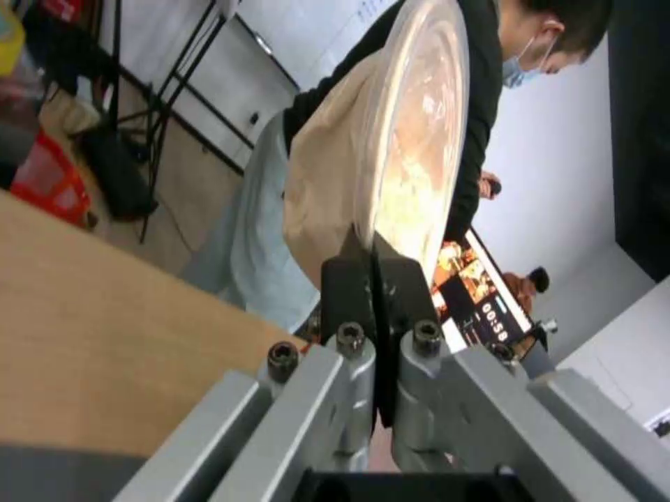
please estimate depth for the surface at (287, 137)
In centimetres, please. Approximately 92.7 centimetres.
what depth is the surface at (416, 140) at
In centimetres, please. It's roughly 21.3 centimetres from the lens.
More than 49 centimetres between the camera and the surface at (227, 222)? yes
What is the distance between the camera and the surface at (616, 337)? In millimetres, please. About 4441 millimetres from the camera.
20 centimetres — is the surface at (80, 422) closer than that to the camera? no
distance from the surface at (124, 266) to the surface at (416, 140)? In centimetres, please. It comes to 48.4 centimetres.
